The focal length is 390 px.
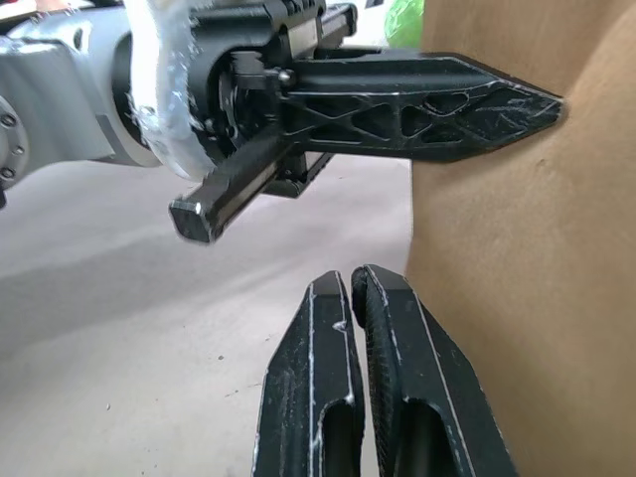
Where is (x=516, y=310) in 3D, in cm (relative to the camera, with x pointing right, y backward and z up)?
(4.7, -9.0, -1.7)

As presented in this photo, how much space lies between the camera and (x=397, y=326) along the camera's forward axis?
71mm

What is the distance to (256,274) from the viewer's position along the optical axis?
20.3cm

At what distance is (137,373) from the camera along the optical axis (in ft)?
0.55

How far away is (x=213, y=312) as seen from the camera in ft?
0.62

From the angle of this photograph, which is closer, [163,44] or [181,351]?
[163,44]

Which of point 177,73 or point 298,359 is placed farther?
point 177,73

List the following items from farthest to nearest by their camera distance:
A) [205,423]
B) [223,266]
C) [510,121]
[223,266]
[205,423]
[510,121]

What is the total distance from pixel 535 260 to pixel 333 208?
0.15m

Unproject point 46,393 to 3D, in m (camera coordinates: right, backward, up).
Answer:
(-0.116, -0.168, -0.067)

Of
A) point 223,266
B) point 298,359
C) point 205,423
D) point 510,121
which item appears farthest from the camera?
point 223,266

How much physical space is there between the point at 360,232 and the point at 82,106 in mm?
138

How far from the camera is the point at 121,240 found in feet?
0.79

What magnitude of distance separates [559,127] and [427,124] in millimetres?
30

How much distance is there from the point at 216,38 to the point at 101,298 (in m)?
0.16

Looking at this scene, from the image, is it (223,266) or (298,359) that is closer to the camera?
(298,359)

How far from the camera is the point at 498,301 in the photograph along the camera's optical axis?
0.310ft

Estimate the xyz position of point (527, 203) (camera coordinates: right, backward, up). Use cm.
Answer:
(5.0, -9.1, 0.8)

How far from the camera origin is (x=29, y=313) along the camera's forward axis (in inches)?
8.15

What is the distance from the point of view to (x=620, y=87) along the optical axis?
75mm

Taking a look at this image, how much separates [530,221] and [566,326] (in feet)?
0.08

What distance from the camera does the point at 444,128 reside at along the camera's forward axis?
0.329 ft

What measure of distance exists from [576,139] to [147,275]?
0.20m
